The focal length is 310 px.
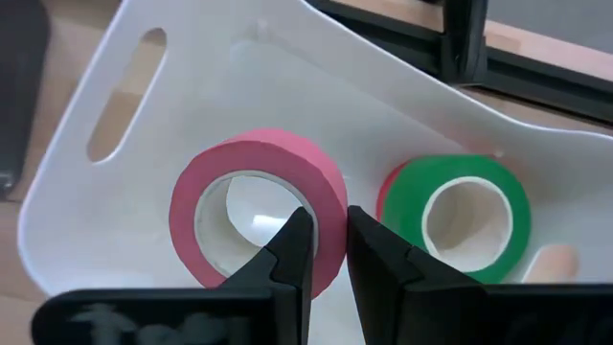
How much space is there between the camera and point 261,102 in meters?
0.181

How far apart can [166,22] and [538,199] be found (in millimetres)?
199

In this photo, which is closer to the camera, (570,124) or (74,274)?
(74,274)

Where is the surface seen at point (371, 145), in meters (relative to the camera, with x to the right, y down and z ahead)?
(0.039, -0.016, 0.186)

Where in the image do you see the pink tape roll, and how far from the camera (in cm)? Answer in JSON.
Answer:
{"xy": [259, 207], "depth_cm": 18.3}

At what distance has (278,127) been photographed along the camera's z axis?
0.598 ft

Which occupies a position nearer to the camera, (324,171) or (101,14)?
(324,171)

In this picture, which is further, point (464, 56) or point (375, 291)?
point (464, 56)

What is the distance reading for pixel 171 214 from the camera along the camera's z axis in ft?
0.365

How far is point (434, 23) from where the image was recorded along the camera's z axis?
18.6cm

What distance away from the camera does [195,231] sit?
4.36 inches

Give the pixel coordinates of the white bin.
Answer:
(114,207)

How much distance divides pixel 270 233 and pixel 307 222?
0.097 metres

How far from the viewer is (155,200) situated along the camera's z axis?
0.178 metres

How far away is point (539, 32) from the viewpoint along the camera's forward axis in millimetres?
194

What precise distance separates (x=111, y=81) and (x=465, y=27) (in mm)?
164

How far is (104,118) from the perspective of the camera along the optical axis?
0.178 meters

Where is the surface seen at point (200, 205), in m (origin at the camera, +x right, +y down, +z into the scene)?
(-0.036, 0.012, 0.109)

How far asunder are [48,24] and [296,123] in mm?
150
